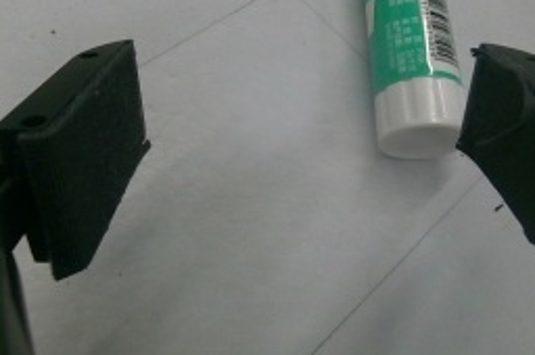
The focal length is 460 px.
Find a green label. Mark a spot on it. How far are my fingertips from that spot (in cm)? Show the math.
Where the fingertips would meet: at (293, 93), depth ≈ 10.8 cm
Green label: at (410, 38), depth ≈ 12.8 cm
Ahead = object depth − fingertip depth = 12.8 − 10.8 = 2.0 cm
Right of the fingertips ≈ 3.4 cm
Down from the fingertips ≈ -1.6 cm
Distance = √(ahead² + right² + down²) = √(2.0² + 3.4² + (-1.6)²) = 4.3 cm
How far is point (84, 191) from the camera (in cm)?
8.0
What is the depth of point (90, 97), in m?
0.082
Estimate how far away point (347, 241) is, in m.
0.124
